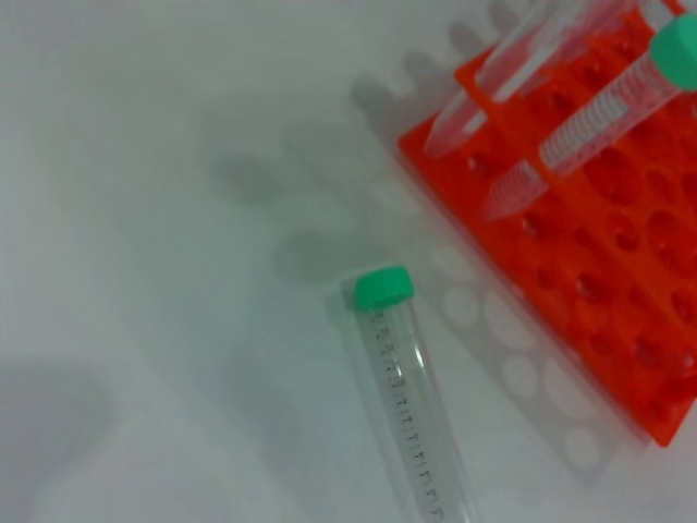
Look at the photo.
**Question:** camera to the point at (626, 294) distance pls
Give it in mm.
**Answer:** 293 millimetres.

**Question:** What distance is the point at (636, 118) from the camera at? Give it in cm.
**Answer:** 21.5 centimetres.

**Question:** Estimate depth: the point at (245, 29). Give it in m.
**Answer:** 0.280 metres.

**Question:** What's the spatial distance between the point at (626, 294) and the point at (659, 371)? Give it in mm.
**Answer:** 35 millimetres.

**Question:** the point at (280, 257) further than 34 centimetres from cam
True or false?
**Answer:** False.

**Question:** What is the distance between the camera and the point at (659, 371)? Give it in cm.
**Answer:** 28.6 centimetres.

